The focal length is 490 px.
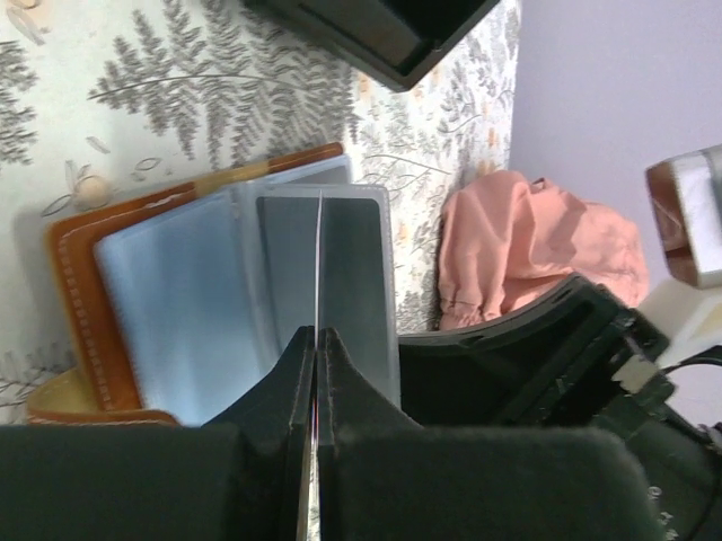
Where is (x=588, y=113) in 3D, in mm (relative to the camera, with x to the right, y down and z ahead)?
(270, -188, 600)

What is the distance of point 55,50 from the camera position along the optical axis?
0.408 feet

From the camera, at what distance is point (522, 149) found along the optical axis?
2.087 ft

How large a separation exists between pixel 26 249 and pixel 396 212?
0.772 ft

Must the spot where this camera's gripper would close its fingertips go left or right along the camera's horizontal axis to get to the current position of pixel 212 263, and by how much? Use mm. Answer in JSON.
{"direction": "left", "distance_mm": 39}

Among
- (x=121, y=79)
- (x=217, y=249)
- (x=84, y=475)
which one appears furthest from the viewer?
(x=217, y=249)

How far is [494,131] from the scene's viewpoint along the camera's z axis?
0.529 m

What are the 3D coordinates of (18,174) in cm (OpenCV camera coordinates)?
(-8.9, -2.5, 11.9)

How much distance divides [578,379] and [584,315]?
0.020 metres

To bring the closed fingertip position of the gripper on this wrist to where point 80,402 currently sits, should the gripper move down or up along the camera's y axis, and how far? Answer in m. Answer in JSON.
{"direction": "down", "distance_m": 0.019}

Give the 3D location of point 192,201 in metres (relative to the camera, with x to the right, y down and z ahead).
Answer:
(-0.058, -0.024, 0.163)

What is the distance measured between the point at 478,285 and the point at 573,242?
110 millimetres

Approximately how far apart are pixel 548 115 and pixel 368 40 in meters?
0.485

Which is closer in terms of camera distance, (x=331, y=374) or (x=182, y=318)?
(x=331, y=374)

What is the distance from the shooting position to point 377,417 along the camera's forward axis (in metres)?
0.082

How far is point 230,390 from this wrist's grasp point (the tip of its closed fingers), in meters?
0.054

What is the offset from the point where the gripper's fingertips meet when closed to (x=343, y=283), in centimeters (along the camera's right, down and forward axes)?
(0.7, -1.6, 2.1)

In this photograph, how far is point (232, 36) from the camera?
0.597 ft

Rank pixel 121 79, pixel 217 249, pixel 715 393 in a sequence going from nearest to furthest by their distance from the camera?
pixel 121 79 < pixel 217 249 < pixel 715 393

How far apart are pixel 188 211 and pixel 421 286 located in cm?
24.3

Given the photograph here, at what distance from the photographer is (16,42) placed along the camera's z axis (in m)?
0.116

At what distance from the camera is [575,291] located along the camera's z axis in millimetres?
154

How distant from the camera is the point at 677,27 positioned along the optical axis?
55.8cm

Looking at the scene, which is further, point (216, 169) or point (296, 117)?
point (296, 117)

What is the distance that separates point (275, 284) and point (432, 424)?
79 millimetres

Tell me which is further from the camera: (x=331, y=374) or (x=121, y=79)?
(x=121, y=79)

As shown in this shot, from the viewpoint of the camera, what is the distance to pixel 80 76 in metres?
0.131
